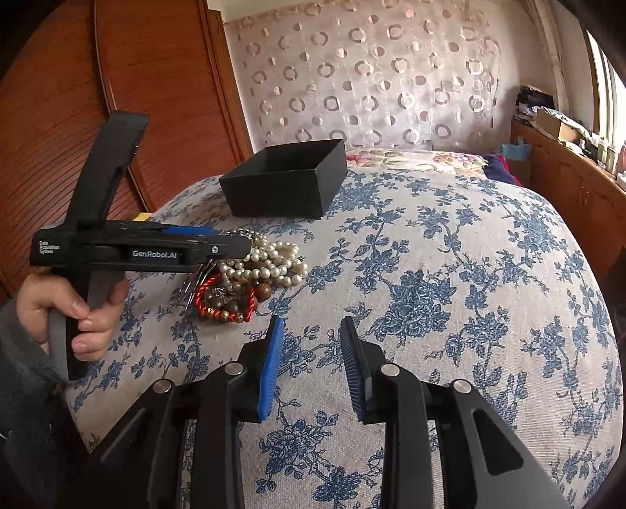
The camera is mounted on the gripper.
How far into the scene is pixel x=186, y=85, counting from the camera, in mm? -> 846
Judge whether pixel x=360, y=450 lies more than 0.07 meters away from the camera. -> yes
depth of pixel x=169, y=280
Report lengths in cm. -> 22.9
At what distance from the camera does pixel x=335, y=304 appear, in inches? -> 6.7
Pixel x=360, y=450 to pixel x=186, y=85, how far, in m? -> 1.420
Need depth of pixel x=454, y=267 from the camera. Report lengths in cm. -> 17.4
